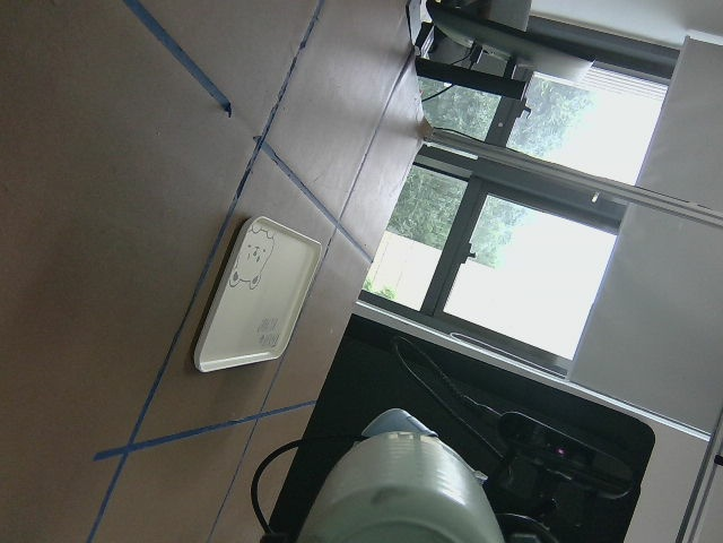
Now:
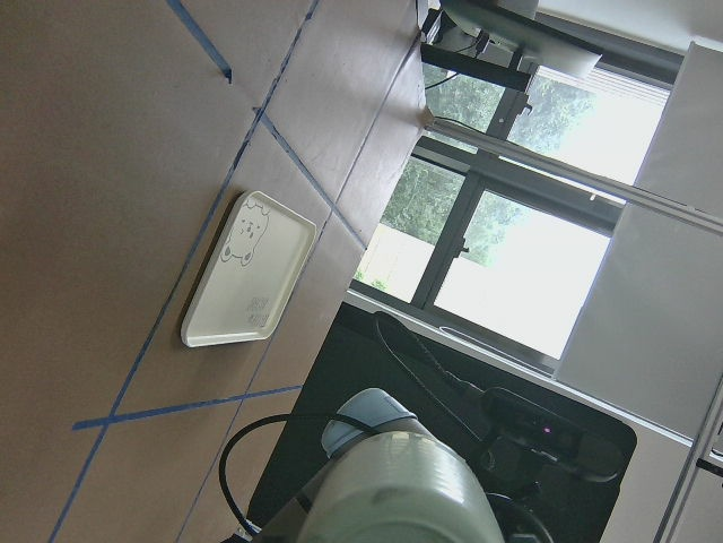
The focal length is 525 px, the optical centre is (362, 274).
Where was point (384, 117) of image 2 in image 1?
[383, 132]
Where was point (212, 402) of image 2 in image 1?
[228, 423]
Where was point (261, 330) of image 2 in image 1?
[272, 350]
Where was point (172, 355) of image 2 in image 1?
[186, 381]
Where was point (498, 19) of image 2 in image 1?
[489, 32]
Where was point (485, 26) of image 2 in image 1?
[477, 38]
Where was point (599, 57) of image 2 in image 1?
[591, 62]
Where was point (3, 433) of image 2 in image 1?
[28, 468]
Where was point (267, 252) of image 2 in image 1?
[274, 274]
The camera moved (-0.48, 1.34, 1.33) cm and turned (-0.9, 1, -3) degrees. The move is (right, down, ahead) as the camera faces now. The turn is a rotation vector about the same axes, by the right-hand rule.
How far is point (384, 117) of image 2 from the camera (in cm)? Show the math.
Same point in image 1: (383, 132)
Lens distortion: small
Corrected for the turn = (383, 132) rotated by (0.9, -1, 3) degrees = (382, 124)
Shift in y = 124 - 117 = 7 px, too small to triangulate
Estimated depth ≈ 108.2 cm
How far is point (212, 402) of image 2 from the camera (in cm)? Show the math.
Same point in image 1: (228, 423)
Lens distortion: small
Corrected for the turn = (228, 423) rotated by (0.9, -1, 3) degrees = (211, 407)
Shift in y = 407 - 402 = 5 px, too small to triangulate
Estimated depth ≈ 85.8 cm
